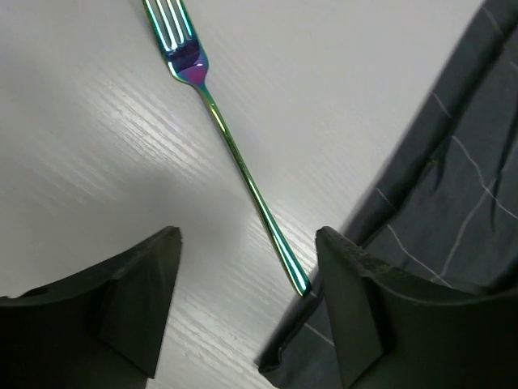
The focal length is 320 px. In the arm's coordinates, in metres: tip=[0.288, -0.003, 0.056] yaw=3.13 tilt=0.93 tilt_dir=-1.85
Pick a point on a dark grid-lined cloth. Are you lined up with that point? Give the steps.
Dark grid-lined cloth: at (438, 218)
Going straight down, the gripper lands at: (227, 225)
Offset right in the image ≈ 0.162 m
Offset up in the image ≈ -0.001 m
Image right, in the arm's axes = (cos(yaw), sin(yaw)) = (cos(3.13), sin(3.13)) = (-1.000, 0.012)
Image up, in the arm's axes = (-sin(yaw), cos(yaw)) = (-0.012, -1.000)
Move = offset right × image right + offset up × image up = 0.162 × (-1.000, 0.012) + (-0.001) × (-0.012, -1.000) = (-0.162, 0.003) m
New position = tip + move = (0.288, -0.003) + (-0.162, 0.003) = (0.126, 0.000) m
Length of the move = √((-0.162)² + 0.003²) = 0.162 m
Lined up (within 0.02 m)? 0.162 ≥ 0.02, so no
